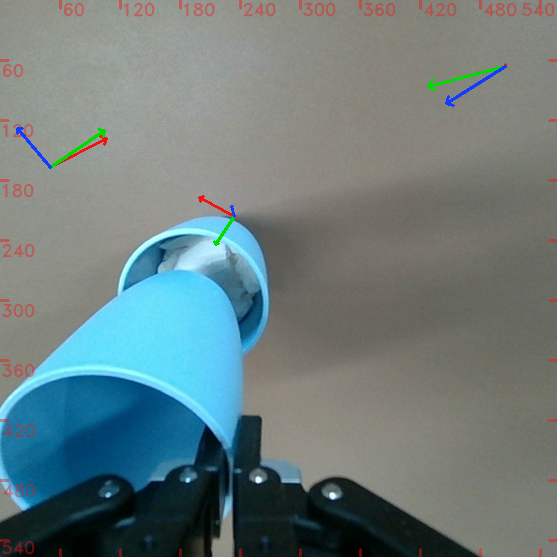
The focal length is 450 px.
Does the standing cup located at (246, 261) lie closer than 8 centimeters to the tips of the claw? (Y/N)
N.
